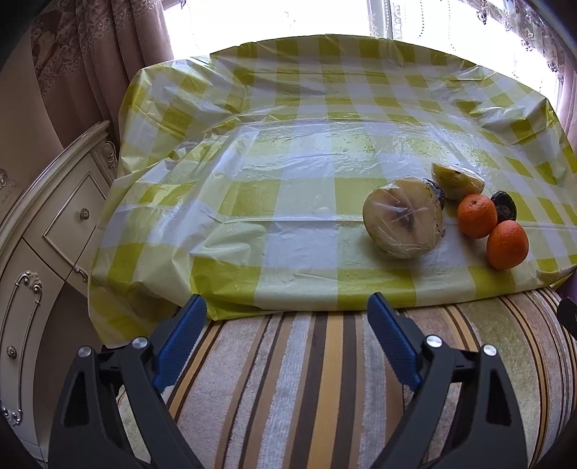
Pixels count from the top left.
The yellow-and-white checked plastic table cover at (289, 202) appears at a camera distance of 0.211 meters.
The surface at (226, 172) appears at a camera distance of 0.249 meters.
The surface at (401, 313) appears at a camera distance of 0.132 meters.
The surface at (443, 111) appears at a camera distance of 0.356 meters.
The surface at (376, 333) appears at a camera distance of 0.093 meters.
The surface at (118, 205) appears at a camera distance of 0.232 meters.
